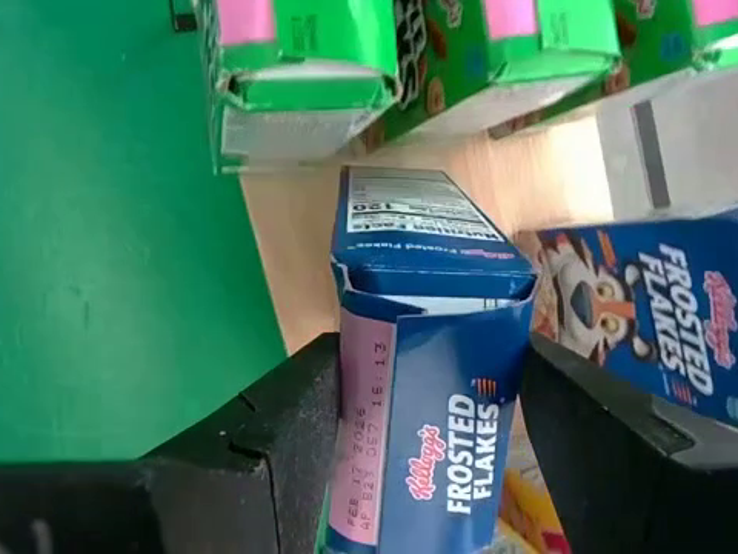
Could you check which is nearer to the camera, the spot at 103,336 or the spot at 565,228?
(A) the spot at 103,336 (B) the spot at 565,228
B
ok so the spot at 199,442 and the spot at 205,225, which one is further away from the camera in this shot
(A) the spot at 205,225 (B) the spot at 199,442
A
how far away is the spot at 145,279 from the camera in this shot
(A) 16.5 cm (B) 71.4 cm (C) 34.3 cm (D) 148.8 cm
C
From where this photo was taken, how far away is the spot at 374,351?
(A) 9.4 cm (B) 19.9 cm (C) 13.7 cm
A
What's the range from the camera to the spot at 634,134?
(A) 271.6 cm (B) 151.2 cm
B
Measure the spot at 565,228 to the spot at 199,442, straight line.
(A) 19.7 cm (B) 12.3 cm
A
